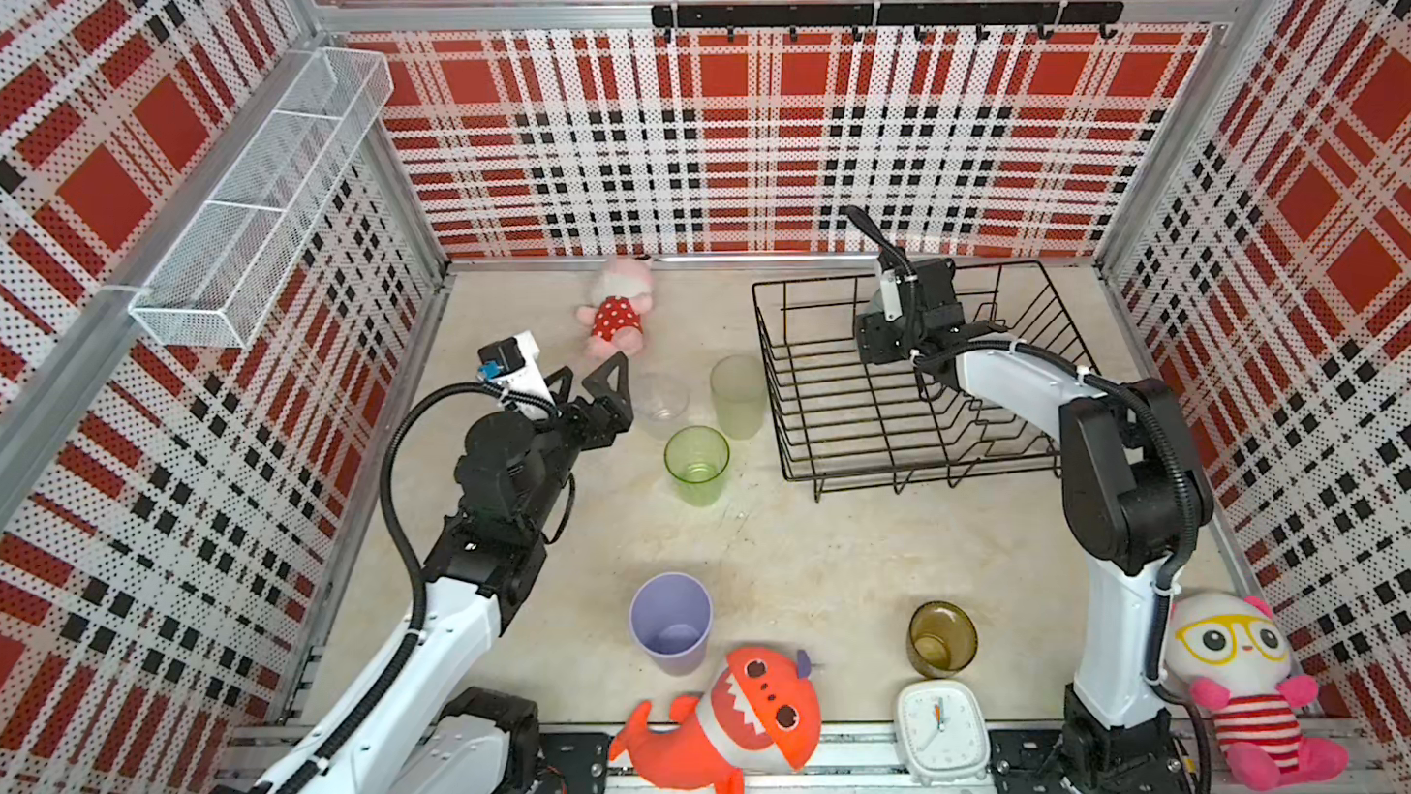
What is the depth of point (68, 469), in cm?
59.4
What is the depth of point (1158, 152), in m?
1.077
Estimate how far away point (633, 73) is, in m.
1.006
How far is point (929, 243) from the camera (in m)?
1.275
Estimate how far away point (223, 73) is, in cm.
78.1
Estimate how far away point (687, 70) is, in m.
1.005
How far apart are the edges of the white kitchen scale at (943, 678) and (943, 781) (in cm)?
9.6
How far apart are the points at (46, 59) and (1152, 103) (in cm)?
126.5
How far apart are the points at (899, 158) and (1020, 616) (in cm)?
69.4
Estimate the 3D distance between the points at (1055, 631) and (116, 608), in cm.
96.7
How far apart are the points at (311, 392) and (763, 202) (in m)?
0.730
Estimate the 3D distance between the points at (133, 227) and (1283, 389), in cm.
126.8
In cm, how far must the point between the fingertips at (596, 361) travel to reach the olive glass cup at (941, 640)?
51.8
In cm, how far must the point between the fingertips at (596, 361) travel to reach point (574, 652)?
34.8
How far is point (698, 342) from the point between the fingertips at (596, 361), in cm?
35.9
